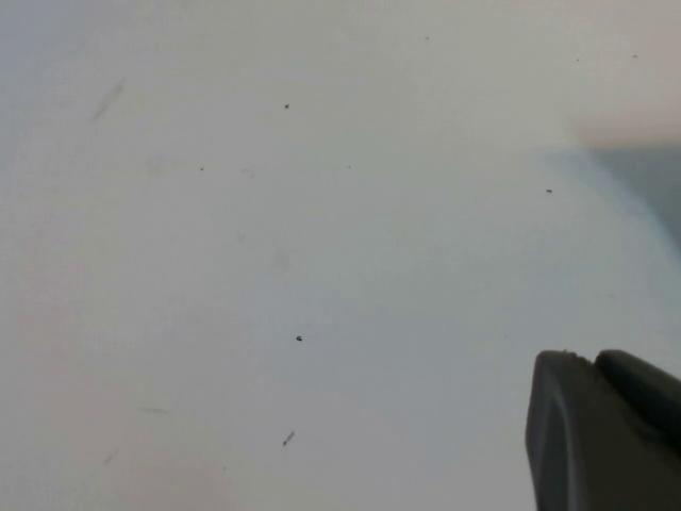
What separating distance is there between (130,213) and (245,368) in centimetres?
15.3

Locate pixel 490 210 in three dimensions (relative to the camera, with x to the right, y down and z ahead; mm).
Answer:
(87, -31, 366)

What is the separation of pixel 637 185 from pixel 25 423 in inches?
13.51

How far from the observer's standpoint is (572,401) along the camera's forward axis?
92 millimetres

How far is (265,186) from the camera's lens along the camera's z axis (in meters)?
0.41

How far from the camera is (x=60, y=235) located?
0.40 metres

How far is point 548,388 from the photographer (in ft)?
0.33

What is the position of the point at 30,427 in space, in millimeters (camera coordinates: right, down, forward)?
(-143, 76, 302)

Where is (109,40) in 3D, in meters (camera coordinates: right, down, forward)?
(-0.206, -0.202, 0.587)

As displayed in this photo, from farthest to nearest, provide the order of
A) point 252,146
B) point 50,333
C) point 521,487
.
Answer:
1. point 252,146
2. point 50,333
3. point 521,487

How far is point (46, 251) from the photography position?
0.39 meters

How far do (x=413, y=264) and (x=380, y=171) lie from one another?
0.279 feet

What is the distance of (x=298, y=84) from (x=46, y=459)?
1.047ft

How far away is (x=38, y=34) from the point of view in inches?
24.31

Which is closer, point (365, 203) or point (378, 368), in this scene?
point (378, 368)

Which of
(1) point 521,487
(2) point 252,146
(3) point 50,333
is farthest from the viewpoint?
(2) point 252,146

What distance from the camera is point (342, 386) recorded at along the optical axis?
29.3cm

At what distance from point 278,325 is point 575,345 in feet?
0.46

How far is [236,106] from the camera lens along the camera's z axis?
47.9 cm

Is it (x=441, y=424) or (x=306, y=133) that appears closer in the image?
(x=441, y=424)

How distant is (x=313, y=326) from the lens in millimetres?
322

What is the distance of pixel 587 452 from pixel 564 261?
268 millimetres
